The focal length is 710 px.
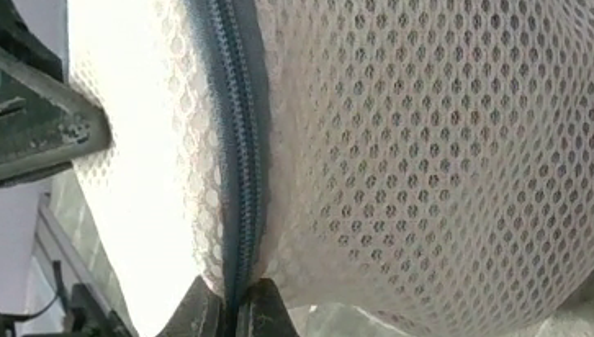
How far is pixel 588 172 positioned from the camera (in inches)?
6.64

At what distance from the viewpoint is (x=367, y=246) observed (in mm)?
146

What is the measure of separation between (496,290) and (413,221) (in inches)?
1.41

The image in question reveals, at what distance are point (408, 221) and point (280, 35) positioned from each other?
4.9 centimetres

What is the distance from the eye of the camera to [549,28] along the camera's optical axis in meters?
0.15

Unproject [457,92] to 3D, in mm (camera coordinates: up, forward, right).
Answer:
(15, 146, 32)

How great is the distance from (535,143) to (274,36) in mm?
68

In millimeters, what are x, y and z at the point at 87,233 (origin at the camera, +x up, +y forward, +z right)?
(-60, 644, -193)

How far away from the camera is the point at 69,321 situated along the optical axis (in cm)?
61.0

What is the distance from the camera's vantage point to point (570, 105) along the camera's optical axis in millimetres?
161

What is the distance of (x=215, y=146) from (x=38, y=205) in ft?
2.45

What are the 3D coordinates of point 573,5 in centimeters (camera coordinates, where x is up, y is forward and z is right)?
(3.6, 16.3, 6.2)

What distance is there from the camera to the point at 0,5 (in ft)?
0.97

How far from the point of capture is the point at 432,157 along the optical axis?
0.15m

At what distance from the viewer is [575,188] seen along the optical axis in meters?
0.17

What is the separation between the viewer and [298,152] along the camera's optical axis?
0.13m

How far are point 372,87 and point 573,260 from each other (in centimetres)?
7.7
